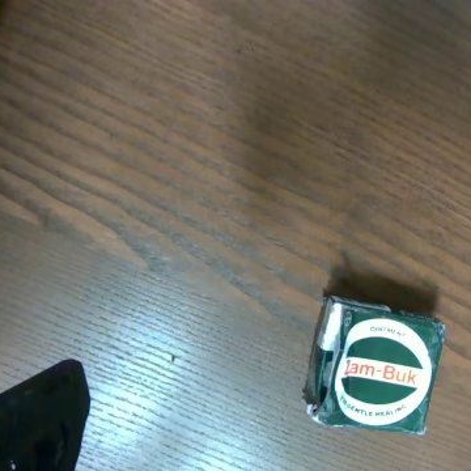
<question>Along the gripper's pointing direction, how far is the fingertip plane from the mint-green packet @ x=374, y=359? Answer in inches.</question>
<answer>The mint-green packet @ x=374, y=359 is 4 in ahead.</answer>
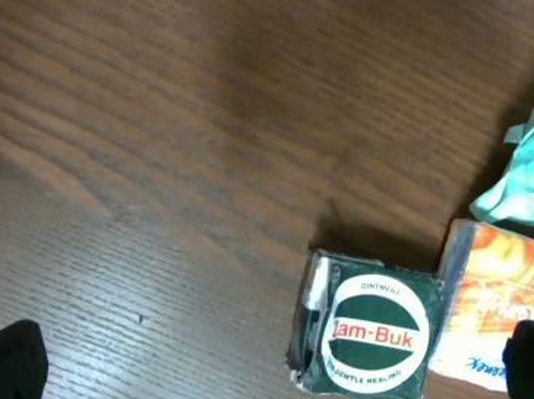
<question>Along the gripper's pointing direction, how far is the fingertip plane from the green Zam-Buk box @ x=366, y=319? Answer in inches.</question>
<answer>The green Zam-Buk box @ x=366, y=319 is 4 in ahead.</answer>
